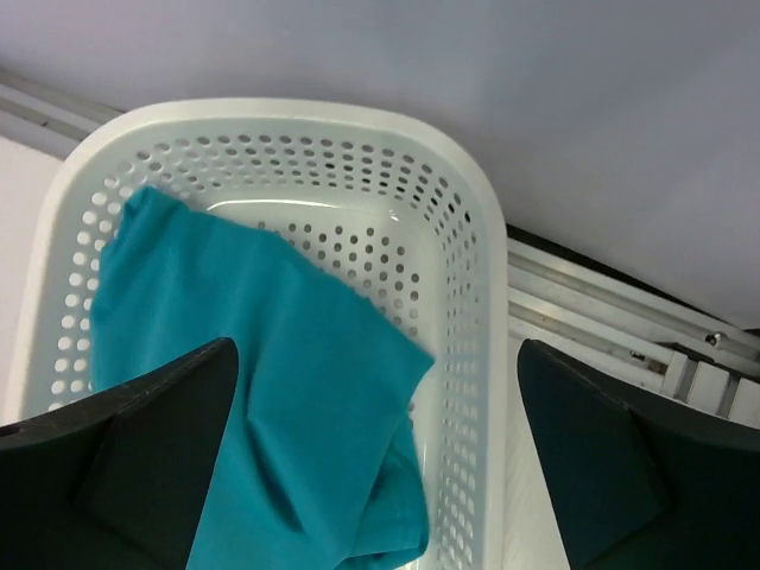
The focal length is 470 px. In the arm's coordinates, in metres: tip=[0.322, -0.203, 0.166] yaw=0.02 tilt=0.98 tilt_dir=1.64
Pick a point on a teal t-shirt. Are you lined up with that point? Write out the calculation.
Teal t-shirt: at (261, 392)
Going straight down, the gripper lands at: (388, 338)
Offset right in the picture ≈ -0.073 m
Offset up in the picture ≈ -0.032 m
Picture right, in the arm's axes = (cos(yaw), sin(yaw)) = (cos(0.02), sin(0.02)) = (1.000, 0.020)
Picture up, in the arm's axes = (-sin(yaw), cos(yaw)) = (-0.020, 1.000)
Move = offset right × picture right + offset up × picture up = -0.073 × (1.000, 0.020) + (-0.032) × (-0.020, 1.000) = (-0.072, -0.033) m
Goal = tip + move = (0.322, -0.203) + (-0.072, -0.033) = (0.250, -0.236) m
Distance to move = √((-0.072)² + (-0.033)²) = 0.079 m
Lined up (within 0.02 m)? 0.079 ≥ 0.02, so no
